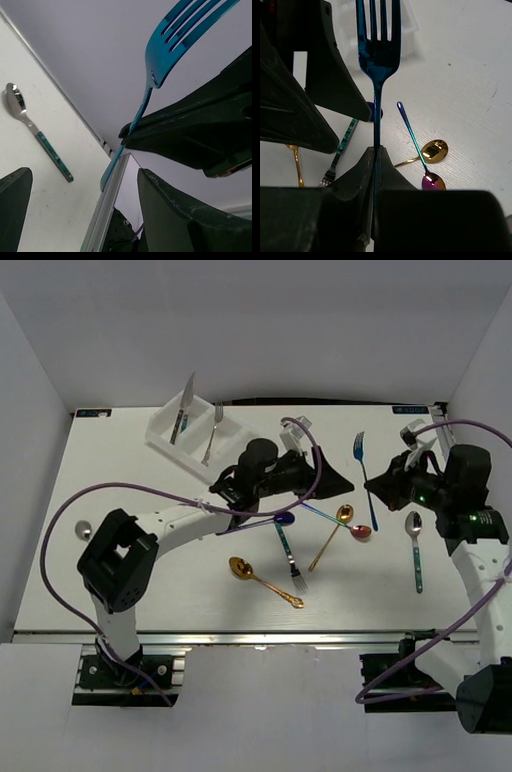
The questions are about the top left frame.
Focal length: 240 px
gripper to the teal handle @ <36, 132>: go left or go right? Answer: left
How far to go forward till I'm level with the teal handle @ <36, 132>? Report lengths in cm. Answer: approx. 22.0 centimetres
